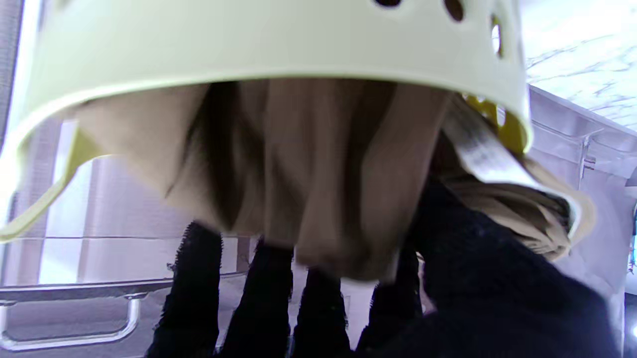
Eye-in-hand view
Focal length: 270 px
**Which of the surface at 62,240 or the basket near 249,50 is the shorter distance from the camera?**
The basket near 249,50.

**how far is the basket near 249,50 from the surface at 556,123 in real life**
29.5 in.

**Let me know the depth of the surface at 113,166.**
8.4 in.

**How far does the surface at 136,261 lie from the point of view of this shot?**
8.5 in.

**Do you think the surface at 556,123 or the surface at 102,311 is closer to the camera?**
The surface at 102,311.

**camera-to-surface at 572,54 minus camera-to-surface at 131,186?**
4.9 in.

